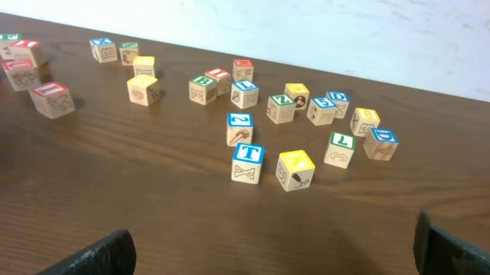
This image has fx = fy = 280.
- Tell me the width of the cube at 50,95 in the real world. Measure in inches.
- about 1.6 in
- What's the 3D distance the block at 294,166 to the cube at 50,95, in inches?
- about 11.6 in
